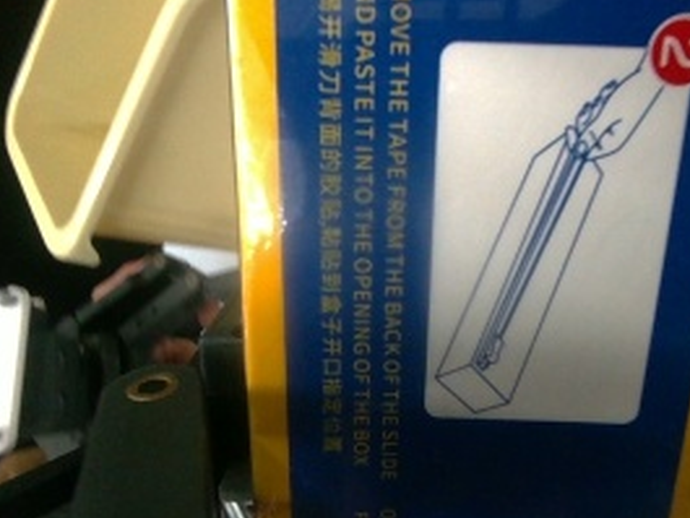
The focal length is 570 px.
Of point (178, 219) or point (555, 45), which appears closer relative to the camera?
point (555, 45)

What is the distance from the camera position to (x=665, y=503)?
0.071m

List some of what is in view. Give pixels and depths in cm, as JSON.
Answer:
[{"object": "box", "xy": [527, 248], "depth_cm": 6.5}]

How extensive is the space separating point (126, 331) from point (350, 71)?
0.817 feet

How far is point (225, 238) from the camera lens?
330 millimetres

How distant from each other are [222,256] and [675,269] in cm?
42.5

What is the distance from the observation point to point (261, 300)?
0.071 meters

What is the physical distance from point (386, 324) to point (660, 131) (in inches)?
1.51

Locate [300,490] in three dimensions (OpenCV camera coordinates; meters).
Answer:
(-0.006, 0.031, 0.077)

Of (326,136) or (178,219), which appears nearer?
(326,136)

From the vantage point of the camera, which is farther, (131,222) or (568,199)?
(131,222)

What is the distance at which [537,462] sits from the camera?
71 millimetres

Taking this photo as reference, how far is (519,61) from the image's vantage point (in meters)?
0.060

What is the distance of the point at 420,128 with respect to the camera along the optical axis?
0.207ft

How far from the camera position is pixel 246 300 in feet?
0.235

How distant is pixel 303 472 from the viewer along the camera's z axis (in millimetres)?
76

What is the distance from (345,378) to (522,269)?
2.6 centimetres

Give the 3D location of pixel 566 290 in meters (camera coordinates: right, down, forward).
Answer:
(0.026, 0.004, 0.065)
